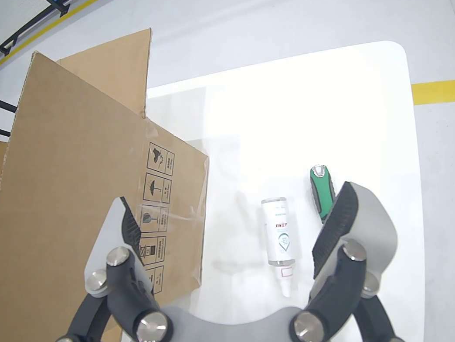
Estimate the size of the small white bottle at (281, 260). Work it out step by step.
Real size ~ 14.0 cm
Endpoints: (273, 197), (286, 296)
Apparent size = sqrt((286 - 273)**2 + (296 - 197)**2) = 100 px
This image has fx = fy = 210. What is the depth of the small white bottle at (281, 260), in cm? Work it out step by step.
Distance from the camera = focal length * real size / apparent size = 210 * 14.0 / 100 = 29.4 cm
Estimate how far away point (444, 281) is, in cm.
67.1
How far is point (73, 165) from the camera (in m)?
0.171
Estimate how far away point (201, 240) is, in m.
0.363
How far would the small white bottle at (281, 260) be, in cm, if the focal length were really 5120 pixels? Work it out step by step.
Distance from the camera = focal length * real size / apparent size = 5120 * 14.0 / 100 = 716.8 cm
